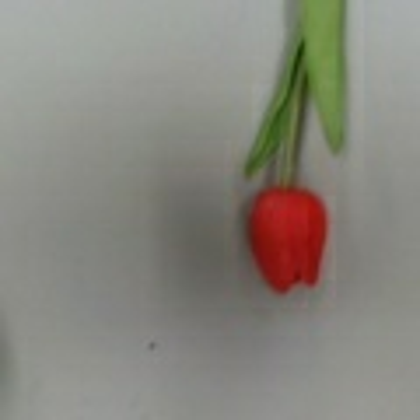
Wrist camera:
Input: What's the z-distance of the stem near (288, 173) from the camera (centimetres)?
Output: 23.1 centimetres
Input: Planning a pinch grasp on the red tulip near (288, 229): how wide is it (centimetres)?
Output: 3.0 centimetres
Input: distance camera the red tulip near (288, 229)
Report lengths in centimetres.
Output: 22.0 centimetres
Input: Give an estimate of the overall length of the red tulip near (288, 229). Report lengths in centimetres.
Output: 4.2 centimetres
